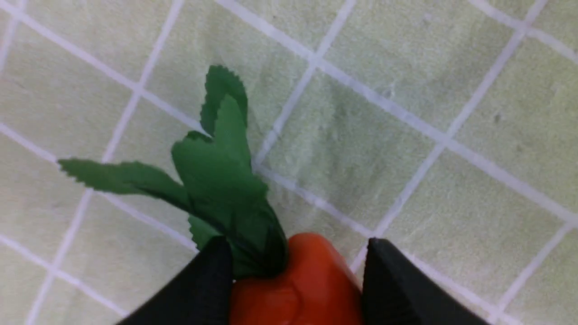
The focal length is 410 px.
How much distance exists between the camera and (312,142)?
0.444ft

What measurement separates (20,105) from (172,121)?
0.056 metres

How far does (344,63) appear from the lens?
0.129 metres

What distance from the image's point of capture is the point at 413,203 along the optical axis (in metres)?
0.136

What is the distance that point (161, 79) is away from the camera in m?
0.137

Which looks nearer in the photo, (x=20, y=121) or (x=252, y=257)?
(x=252, y=257)

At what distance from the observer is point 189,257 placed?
0.490 feet

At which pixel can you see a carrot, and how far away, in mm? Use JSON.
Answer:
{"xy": [303, 285], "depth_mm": 103}

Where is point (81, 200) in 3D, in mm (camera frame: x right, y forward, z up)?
(-76, 150, -12)

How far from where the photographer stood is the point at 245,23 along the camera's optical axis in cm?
13.0

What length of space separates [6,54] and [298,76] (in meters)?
0.102

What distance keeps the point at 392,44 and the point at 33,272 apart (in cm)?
15.6

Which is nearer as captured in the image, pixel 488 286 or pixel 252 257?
pixel 252 257

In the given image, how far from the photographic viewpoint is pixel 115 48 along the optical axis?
136 mm

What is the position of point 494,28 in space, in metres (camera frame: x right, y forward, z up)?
(0.061, 0.122, 0.042)

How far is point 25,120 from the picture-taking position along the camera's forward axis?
0.146 m

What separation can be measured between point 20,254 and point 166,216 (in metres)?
0.062
